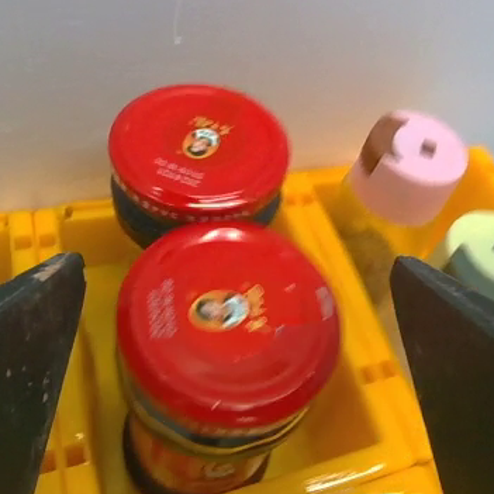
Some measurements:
what depth is the red-lidded dark jar located at column 230, row 331 at
Measure in mm. A rough figure will do. Say it as you would aloud.
One hundred fifty-three millimetres.
How far laterally do the gripper fingers have to travel to be aligned with the red-lidded dark jar located at column 230, row 331 (mm)? A rough figure will do. Say it as you would aloud.
Two millimetres to the left.
